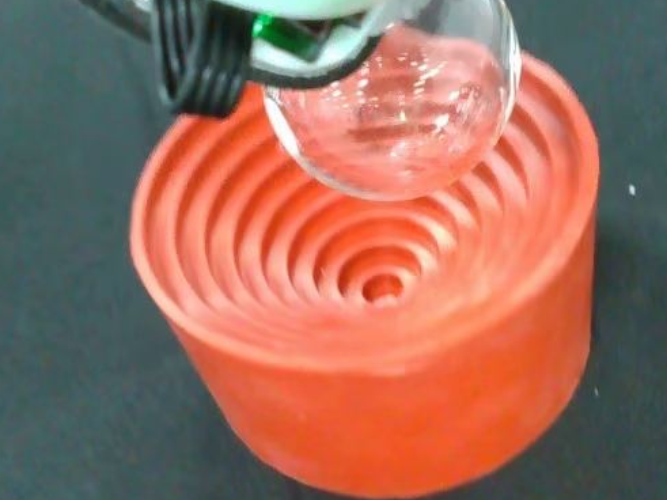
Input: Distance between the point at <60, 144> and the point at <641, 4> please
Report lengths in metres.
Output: approx. 0.193 metres
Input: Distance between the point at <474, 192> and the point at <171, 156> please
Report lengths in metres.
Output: approx. 0.067 metres
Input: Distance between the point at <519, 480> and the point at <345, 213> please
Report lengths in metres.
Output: approx. 0.070 metres
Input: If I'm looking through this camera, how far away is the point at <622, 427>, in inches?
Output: approx. 6.9 inches
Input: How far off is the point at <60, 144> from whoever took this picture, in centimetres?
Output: approx. 28.1 centimetres
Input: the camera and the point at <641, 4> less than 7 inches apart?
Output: no
